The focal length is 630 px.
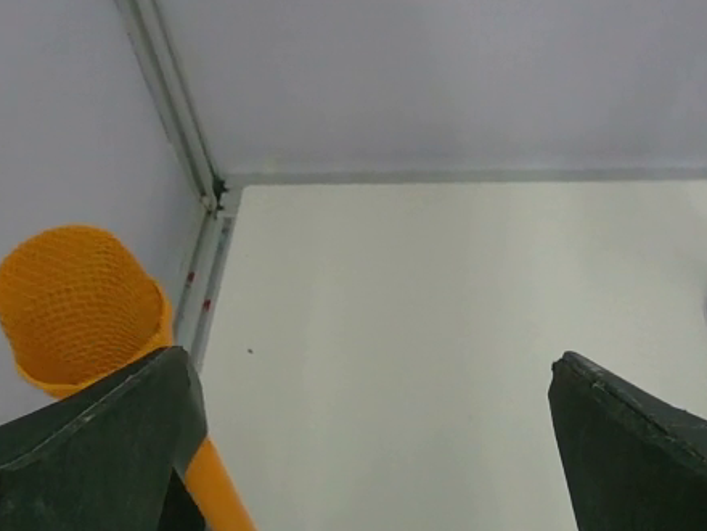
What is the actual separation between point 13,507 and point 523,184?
67.8cm

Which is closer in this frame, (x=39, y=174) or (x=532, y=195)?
(x=39, y=174)

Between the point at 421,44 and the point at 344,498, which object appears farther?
the point at 421,44

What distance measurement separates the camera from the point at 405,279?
63.3cm

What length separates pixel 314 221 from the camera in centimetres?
69.5

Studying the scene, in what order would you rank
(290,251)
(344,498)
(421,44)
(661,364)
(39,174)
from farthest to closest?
1. (290,251)
2. (421,44)
3. (661,364)
4. (344,498)
5. (39,174)

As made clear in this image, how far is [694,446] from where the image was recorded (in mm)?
87

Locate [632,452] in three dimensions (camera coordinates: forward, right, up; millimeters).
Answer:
(100, 45, -30)

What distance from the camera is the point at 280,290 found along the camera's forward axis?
0.64m

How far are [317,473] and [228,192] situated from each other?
38.3 centimetres

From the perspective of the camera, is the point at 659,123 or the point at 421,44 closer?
the point at 421,44

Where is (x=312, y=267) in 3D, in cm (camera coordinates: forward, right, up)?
(65.4, -4.2, -0.3)

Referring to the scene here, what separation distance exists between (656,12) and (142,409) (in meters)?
0.63

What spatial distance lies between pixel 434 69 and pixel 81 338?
53.8cm

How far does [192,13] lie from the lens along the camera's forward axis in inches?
24.37

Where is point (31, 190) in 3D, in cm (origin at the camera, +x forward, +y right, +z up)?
(45.7, -23.4, 5.4)

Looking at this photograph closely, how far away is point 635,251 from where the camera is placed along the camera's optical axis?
2.062 ft

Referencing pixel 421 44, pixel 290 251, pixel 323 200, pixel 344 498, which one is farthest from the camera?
pixel 323 200

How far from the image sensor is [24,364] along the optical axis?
0.18m

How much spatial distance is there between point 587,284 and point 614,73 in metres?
0.22

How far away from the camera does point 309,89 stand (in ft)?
2.22

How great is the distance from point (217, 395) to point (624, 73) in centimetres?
51.0

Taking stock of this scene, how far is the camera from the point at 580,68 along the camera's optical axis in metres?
0.64
